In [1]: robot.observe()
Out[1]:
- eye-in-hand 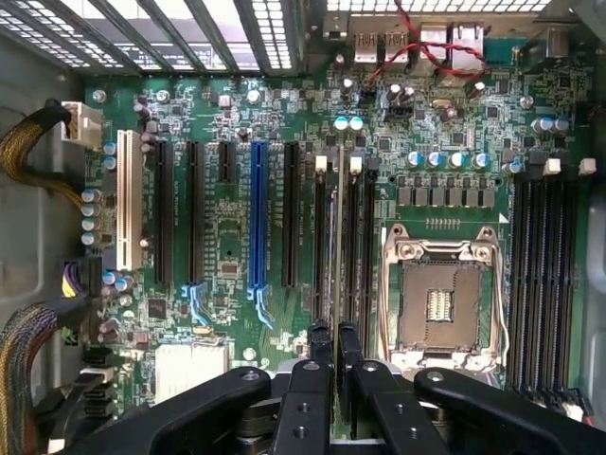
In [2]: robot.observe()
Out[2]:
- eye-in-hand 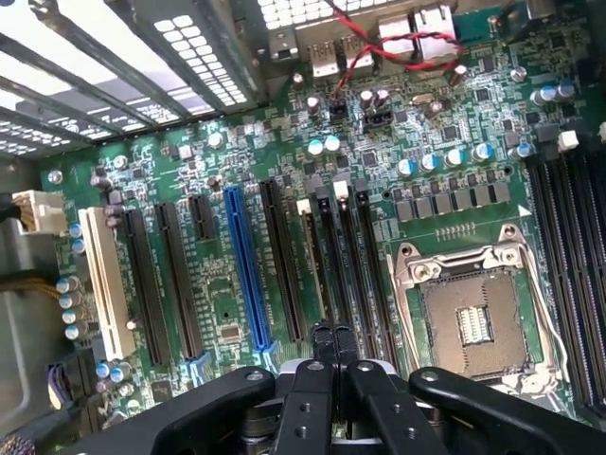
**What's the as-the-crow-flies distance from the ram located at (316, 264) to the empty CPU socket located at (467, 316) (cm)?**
8.8 centimetres

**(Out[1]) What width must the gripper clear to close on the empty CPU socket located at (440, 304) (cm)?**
4.8 centimetres

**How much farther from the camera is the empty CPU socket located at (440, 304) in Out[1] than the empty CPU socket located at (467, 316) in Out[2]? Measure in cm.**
3.2 centimetres

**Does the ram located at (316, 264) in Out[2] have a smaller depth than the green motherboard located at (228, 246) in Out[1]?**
yes

